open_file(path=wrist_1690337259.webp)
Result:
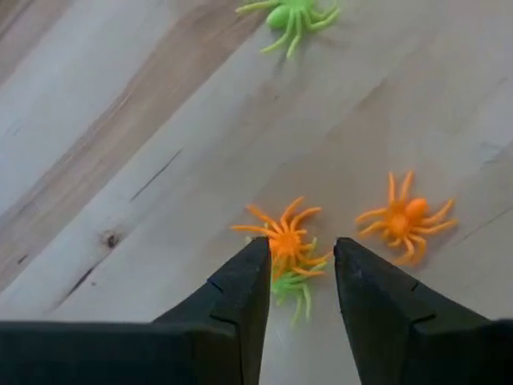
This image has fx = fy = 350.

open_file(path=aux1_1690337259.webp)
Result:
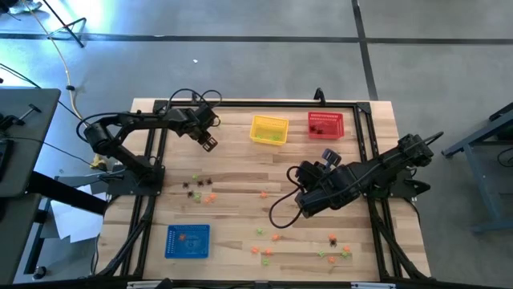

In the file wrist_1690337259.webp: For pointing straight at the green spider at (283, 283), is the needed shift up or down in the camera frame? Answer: down
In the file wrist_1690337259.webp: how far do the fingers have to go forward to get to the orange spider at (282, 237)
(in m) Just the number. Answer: 0.013
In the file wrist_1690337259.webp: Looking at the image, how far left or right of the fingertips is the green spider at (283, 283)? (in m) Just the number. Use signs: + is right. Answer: -0.007
